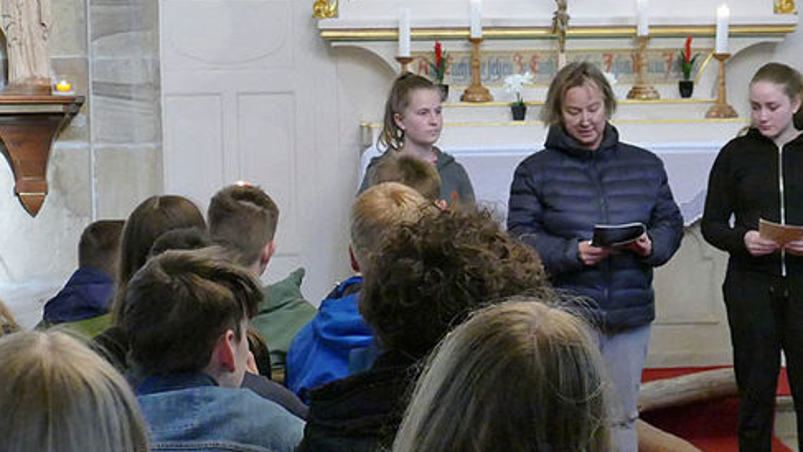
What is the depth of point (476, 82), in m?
8.836
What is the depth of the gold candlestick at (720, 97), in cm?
897.7
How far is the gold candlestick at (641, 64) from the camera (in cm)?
902.3
